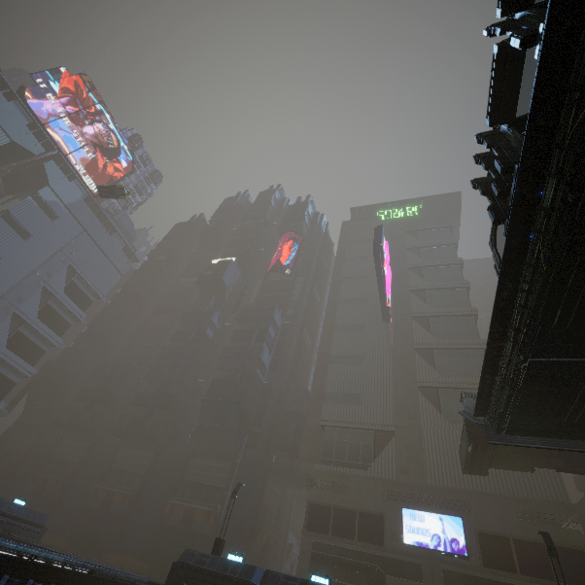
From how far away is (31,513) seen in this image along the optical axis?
27.7 m

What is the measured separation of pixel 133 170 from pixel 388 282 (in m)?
63.4

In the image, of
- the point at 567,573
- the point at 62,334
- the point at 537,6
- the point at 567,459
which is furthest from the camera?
the point at 62,334

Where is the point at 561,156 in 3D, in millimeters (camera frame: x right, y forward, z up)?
(5867, 6700, 2959)

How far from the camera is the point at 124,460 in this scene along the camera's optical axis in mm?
43286

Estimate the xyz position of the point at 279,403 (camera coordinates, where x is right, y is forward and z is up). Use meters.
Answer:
(-1.86, 45.57, -16.20)

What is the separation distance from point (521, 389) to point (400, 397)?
96.3 ft

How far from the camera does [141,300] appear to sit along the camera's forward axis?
71.9m

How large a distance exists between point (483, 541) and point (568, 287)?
30954 mm

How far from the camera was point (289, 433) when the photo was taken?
42.7 metres

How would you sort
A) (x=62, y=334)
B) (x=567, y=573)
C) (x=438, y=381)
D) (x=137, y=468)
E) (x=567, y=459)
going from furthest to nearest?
(x=62, y=334)
(x=137, y=468)
(x=438, y=381)
(x=567, y=573)
(x=567, y=459)

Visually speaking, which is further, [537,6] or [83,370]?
[83,370]

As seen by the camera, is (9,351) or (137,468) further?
(9,351)

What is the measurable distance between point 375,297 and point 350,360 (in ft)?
42.5

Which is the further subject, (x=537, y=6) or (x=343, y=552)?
(x=343, y=552)

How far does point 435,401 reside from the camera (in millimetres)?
38079

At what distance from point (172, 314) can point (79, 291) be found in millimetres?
17189

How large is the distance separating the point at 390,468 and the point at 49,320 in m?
57.9

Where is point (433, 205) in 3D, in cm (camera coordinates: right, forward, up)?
(3151, 6865, 1936)

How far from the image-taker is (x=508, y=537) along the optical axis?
2747 centimetres

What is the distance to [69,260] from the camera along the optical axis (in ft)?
187

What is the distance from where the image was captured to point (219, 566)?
19.8m

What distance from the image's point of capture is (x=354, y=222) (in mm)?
72873
